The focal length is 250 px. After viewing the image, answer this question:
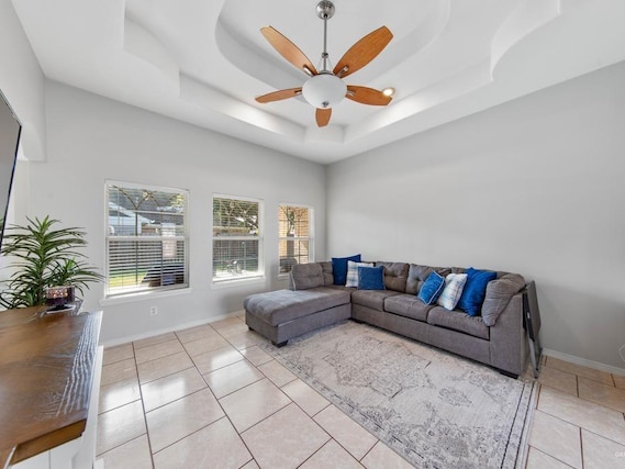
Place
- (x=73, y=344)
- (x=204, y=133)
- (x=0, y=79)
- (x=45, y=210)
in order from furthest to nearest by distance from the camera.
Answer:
(x=204, y=133) > (x=45, y=210) > (x=0, y=79) > (x=73, y=344)

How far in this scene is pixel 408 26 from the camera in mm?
2322

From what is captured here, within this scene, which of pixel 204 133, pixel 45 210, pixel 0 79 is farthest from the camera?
pixel 204 133

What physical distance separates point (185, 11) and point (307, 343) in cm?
343

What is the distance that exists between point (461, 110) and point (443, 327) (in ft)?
8.70

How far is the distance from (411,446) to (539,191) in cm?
285

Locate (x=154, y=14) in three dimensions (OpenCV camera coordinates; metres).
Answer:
(-1.34, -1.87, 2.22)

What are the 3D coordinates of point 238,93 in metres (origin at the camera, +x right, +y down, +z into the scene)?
(-0.93, -1.80, 3.27)

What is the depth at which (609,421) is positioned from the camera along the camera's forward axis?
5.45ft

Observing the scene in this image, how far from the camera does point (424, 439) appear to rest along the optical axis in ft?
5.25

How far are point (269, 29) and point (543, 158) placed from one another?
3038 millimetres

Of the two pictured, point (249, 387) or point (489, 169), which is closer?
point (249, 387)

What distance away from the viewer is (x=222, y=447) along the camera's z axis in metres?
1.63

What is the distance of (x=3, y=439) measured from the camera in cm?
59

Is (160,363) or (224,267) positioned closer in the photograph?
(160,363)

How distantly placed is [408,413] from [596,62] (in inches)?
140

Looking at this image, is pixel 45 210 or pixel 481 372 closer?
pixel 481 372

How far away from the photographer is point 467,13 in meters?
2.06

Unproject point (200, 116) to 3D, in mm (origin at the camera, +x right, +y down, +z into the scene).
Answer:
(-1466, -1554, 3410)

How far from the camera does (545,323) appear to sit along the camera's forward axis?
8.57 ft

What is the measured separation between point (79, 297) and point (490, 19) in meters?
4.90

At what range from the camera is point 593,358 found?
2320 millimetres

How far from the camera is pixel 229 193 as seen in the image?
403 cm
